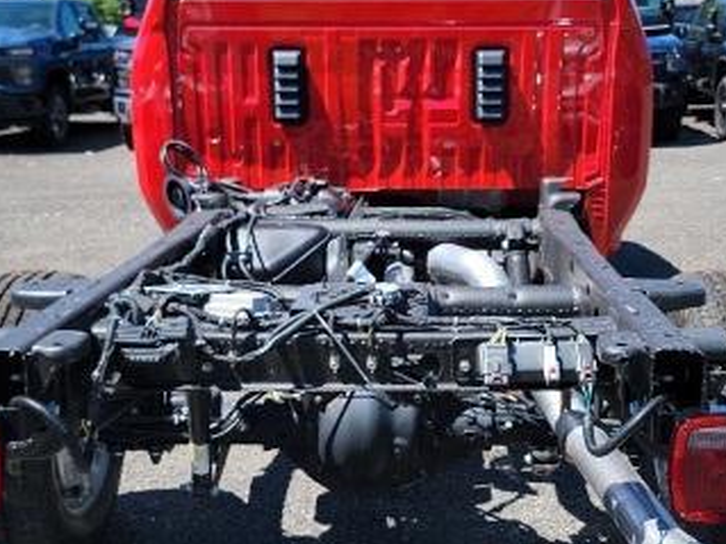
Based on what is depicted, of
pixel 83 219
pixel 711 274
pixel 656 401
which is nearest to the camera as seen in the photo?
pixel 656 401

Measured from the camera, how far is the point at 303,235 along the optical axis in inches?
152

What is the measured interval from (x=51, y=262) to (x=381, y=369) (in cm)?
561

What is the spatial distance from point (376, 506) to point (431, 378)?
4.34ft

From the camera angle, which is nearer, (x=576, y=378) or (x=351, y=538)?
(x=576, y=378)

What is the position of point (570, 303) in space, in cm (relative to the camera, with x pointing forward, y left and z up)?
(317, -58, -9)

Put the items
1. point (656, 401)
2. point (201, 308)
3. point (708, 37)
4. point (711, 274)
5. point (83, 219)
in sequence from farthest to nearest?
1. point (708, 37)
2. point (83, 219)
3. point (711, 274)
4. point (201, 308)
5. point (656, 401)

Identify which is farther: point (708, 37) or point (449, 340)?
point (708, 37)

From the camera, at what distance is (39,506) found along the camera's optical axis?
3.18 meters

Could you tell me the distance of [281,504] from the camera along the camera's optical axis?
4029 millimetres

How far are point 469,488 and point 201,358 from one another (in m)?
1.64

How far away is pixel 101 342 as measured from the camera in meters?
2.75

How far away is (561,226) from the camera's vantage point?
389 cm

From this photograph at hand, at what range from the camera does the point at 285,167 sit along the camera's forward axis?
473 cm

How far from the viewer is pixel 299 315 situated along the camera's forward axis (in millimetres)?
2814

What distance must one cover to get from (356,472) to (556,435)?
1.68 ft

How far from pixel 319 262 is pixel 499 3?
1.36m

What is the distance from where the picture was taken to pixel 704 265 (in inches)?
297

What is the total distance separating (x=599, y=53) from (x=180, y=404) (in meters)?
2.41

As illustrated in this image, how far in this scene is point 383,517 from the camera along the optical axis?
12.7 feet

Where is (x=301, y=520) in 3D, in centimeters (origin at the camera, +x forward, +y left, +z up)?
(390, 21, -84)

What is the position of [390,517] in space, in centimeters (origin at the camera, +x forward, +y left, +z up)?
(387, -9, -83)

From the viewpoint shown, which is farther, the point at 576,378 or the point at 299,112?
the point at 299,112
